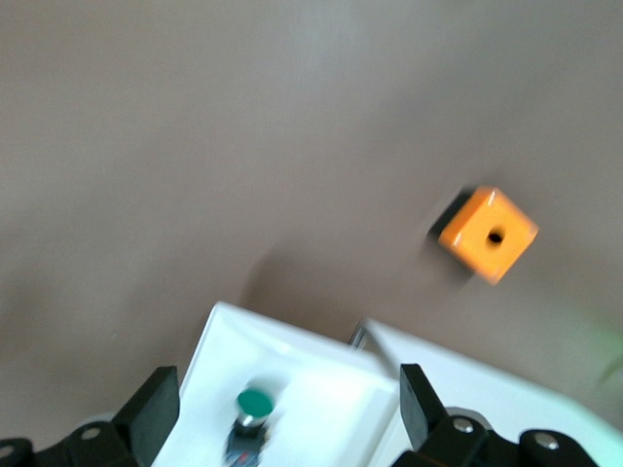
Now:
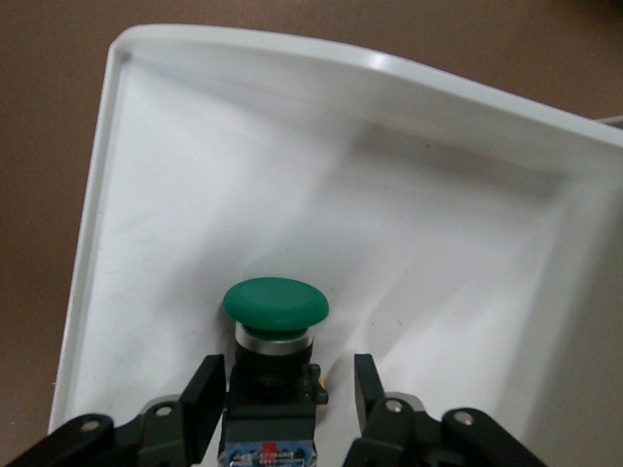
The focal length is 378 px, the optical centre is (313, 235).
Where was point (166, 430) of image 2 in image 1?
on the gripper
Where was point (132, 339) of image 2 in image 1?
[199, 402]
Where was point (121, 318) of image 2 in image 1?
[197, 394]
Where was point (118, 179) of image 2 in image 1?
[207, 346]
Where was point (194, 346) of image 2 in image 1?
[222, 408]
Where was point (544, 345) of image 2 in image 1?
[368, 428]
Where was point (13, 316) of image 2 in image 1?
[132, 369]
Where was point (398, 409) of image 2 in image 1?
on the gripper
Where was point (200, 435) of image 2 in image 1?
on the gripper
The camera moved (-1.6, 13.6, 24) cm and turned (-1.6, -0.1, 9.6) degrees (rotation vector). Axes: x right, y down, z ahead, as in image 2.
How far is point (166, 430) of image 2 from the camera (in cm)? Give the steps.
In image 1: it moves with the camera, so can't triangulate
Depth ≈ 10.3 cm
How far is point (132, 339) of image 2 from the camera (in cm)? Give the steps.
In image 1: (199, 402)
Lens distortion: small
Corrected for the turn = (199, 402) rotated by (1.6, 0.1, -9.6) degrees = (229, 406)
Shift in x = 229 − 132 = 97 px
Pixels from centre = 229 − 313 = -84 px
Depth = (focal length × move right − pixels from centre × move ahead) ÷ shift = (378 × (-1.6) − (-84) × 24) ÷ 97 = (-604.8 − (-2016)) ÷ 97 = 1411.2 ÷ 97 = 14.5 cm
